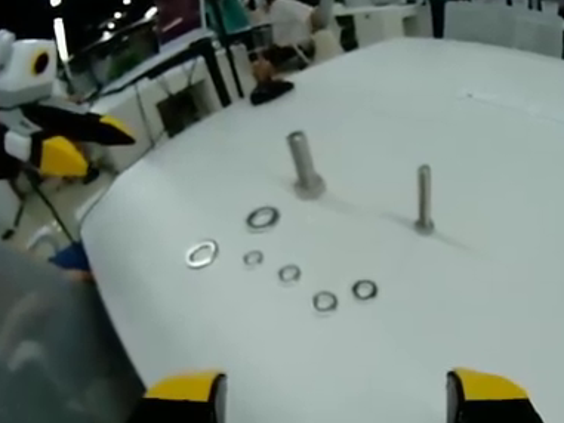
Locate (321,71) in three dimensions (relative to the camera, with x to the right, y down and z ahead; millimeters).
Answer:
(93, -362, 751)

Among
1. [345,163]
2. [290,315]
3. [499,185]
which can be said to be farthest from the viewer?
[345,163]

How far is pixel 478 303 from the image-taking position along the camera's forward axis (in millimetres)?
173

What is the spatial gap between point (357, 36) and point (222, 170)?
3174 millimetres

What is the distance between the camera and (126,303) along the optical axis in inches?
10.93

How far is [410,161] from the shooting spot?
0.325 meters

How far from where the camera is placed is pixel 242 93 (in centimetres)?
207.7

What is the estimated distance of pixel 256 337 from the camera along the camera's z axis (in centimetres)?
20.9

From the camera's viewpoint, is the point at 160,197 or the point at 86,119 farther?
the point at 160,197

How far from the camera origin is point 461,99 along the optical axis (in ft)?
1.421

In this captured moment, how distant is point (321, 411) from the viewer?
15.4 cm

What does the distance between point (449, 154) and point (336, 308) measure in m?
0.229

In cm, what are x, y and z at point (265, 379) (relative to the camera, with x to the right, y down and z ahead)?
(-1.3, 10.7, 18.1)

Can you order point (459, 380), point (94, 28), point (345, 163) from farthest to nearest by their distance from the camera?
point (94, 28), point (345, 163), point (459, 380)

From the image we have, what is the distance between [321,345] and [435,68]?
2.171 ft

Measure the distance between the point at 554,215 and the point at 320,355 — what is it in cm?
23.8

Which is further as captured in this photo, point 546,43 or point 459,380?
point 546,43

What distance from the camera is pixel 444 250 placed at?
0.713ft

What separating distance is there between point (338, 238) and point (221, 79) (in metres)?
0.827

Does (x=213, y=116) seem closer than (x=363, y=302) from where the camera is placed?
No

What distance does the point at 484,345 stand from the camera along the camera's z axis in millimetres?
150

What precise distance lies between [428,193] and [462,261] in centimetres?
5.8

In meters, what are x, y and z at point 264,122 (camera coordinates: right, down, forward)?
(-0.034, -0.159, 0.543)
